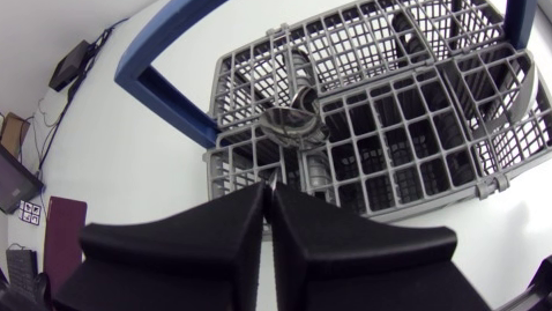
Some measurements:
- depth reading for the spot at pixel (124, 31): 0.620 m.
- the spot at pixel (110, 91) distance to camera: 0.512 m.
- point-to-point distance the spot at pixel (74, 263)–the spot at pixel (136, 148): 0.292 m.
